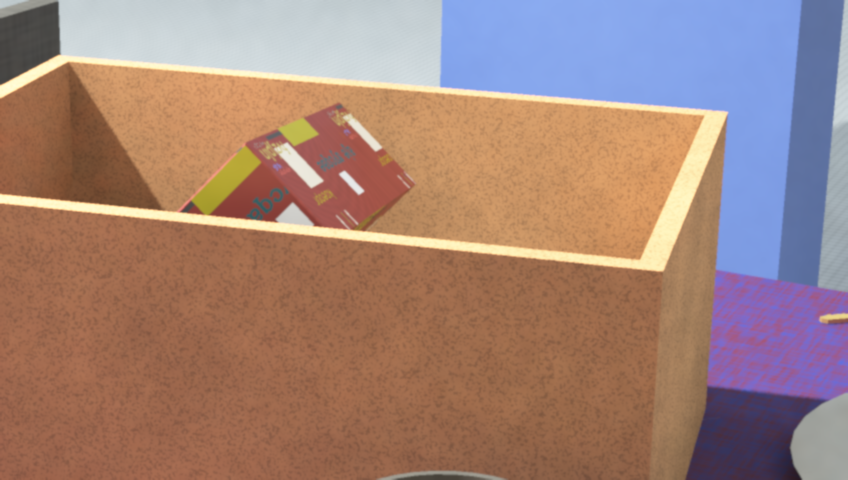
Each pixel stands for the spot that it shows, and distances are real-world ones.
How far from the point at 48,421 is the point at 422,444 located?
174 millimetres

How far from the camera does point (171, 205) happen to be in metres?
1.103

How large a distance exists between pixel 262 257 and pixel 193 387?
7.2cm

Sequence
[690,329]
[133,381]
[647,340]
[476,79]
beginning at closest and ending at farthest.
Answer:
[647,340]
[133,381]
[690,329]
[476,79]

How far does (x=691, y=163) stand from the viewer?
3.037 feet

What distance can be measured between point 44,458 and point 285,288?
0.149 meters

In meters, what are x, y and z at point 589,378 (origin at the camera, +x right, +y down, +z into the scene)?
(0.069, 0.057, 0.801)

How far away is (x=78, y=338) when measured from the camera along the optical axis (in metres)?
0.856

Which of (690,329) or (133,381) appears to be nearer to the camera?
(133,381)

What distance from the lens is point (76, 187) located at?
1.115 m

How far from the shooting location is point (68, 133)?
110.1 centimetres

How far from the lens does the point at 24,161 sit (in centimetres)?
104.8

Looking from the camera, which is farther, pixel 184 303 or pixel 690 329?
pixel 690 329

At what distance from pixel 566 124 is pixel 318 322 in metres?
0.258

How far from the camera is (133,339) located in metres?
0.849

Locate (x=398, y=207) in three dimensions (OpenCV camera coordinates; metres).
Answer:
(-0.014, -0.018, 1.069)

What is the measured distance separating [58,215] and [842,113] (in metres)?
3.469

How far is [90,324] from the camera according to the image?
2.795 feet

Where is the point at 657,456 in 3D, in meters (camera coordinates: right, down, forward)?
(0.101, 0.093, 0.834)

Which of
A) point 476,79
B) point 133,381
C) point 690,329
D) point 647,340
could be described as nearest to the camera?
point 647,340

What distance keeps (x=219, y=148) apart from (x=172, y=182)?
36 millimetres

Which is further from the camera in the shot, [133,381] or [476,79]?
[476,79]

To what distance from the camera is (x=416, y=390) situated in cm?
82.3
